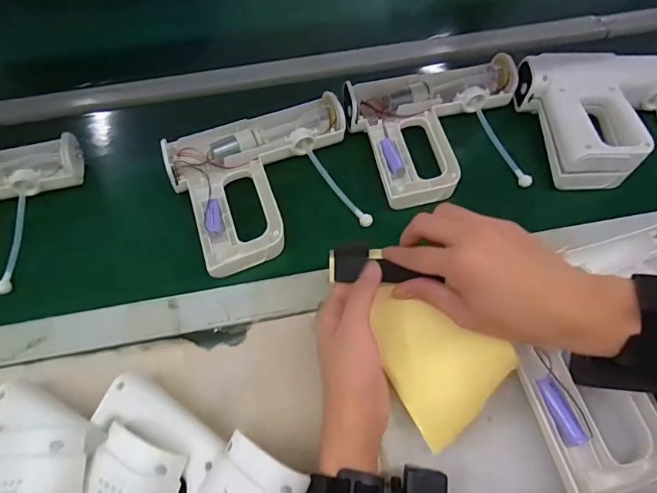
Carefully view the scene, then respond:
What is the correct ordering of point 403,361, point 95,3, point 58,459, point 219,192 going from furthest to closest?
point 95,3, point 219,192, point 403,361, point 58,459

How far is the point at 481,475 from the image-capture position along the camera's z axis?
334mm

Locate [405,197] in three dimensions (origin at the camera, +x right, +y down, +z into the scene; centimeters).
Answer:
(8.3, -5.3, 47.9)

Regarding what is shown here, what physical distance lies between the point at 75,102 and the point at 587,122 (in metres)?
0.673

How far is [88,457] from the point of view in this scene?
0.292 meters

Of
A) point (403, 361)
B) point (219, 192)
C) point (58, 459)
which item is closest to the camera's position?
point (58, 459)

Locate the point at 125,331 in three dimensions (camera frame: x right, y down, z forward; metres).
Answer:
(-0.201, 0.085, 0.416)

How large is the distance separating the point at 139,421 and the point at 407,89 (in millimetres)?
464

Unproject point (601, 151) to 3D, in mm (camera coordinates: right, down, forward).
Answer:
(279, -98, 467)

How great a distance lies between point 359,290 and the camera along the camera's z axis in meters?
0.340

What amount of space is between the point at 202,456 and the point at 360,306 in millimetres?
158

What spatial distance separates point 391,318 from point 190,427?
0.183 m

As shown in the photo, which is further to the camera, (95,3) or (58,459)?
(95,3)

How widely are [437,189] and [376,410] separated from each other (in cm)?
26.1

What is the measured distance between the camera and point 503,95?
56.5 centimetres

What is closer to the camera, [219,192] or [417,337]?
[417,337]

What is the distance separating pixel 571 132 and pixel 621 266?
15.9 centimetres

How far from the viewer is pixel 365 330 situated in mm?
327

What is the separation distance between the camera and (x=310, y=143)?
508 mm

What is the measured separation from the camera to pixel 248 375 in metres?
0.396

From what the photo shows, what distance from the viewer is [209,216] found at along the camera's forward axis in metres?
0.449

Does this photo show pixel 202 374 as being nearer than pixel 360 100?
Yes

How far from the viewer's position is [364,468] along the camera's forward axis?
0.299m
